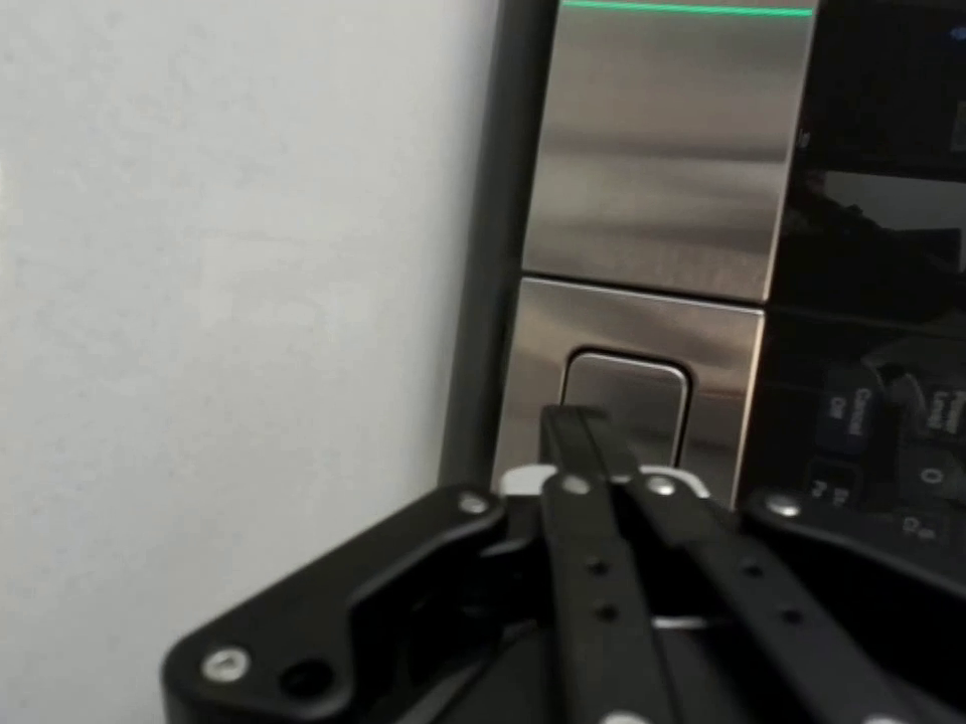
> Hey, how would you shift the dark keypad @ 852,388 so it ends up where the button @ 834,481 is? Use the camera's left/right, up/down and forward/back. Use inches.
left 0.1, down 0.9, forward 0.1
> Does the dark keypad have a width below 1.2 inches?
yes
